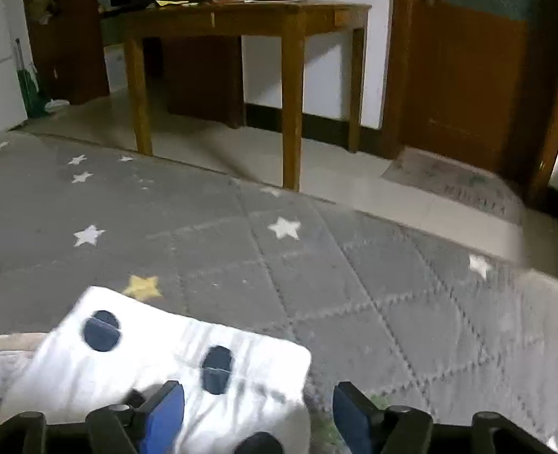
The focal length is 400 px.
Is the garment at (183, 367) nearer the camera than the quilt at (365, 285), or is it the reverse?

The garment.

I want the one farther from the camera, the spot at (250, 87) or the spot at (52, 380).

The spot at (250, 87).

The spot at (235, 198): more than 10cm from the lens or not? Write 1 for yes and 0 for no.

1

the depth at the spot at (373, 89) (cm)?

191.0cm.

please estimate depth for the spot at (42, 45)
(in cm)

296.2cm.

